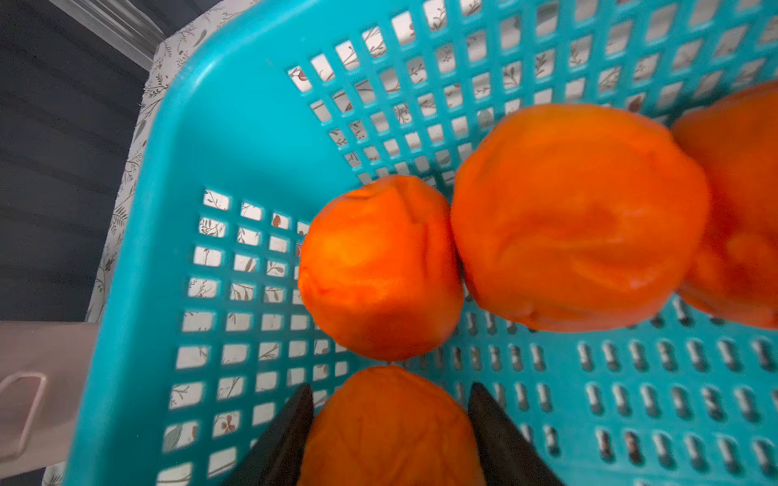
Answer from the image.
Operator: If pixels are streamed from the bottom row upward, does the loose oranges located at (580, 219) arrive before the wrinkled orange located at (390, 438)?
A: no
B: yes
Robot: A
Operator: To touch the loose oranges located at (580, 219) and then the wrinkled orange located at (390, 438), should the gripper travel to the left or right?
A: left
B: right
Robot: A
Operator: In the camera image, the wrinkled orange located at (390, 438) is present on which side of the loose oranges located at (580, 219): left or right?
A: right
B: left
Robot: B
